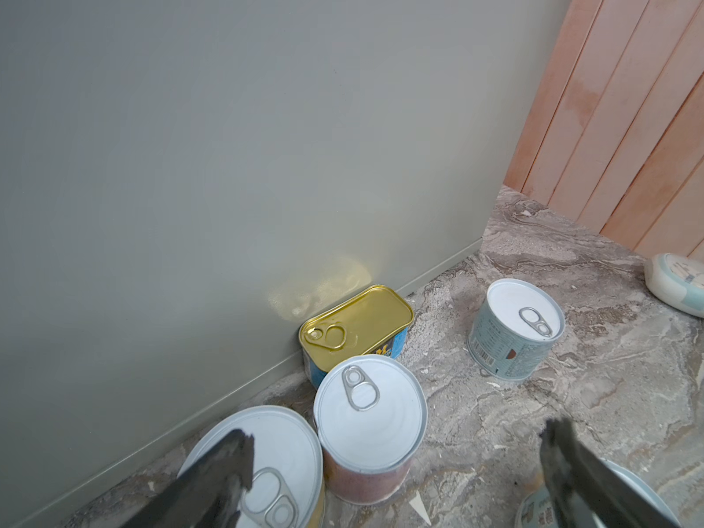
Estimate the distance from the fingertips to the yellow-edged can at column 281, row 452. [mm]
110 millimetres
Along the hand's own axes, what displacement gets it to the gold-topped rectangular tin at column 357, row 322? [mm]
29 millimetres to the left, 67 millimetres down and 154 millimetres forward
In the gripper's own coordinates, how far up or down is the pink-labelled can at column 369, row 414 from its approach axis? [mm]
77 millimetres down
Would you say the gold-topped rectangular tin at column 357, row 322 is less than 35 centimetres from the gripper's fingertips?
yes
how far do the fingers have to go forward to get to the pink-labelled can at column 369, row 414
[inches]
2.9 inches
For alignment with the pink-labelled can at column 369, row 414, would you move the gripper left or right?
left
